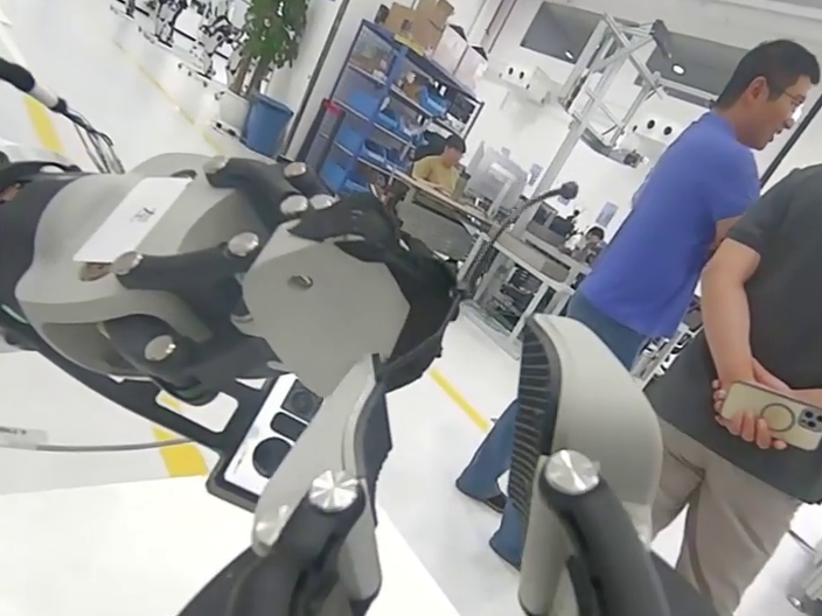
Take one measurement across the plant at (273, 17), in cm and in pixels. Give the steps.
True size ≈ 53.7 cm
Edge pixels: (246, 12), (303, 24)
Size in the image = sqrt((303 - 246)^2 + (24 - 12)^2) = 58 px
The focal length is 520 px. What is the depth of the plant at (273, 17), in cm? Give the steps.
Depth = focal length * true size / size in the image = 520 * 53.7 / 58 = 481.4 cm
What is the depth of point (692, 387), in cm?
113.9
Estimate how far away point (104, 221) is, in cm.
16.3
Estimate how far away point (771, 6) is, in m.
4.842
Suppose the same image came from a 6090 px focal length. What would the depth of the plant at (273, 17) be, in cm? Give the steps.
Depth = focal length * true size / size in the image = 6090 * 53.7 / 58 = 5638.5 cm
